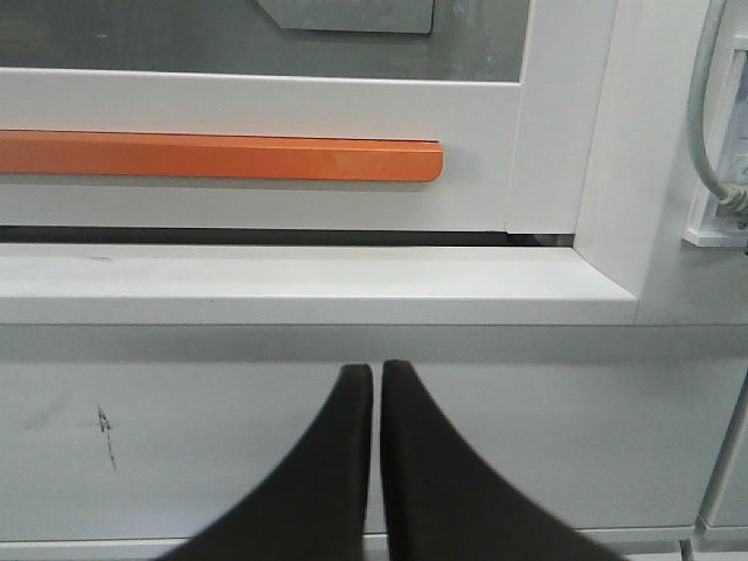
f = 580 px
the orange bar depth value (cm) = 37
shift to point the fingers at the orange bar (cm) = left: 22 and up: 0
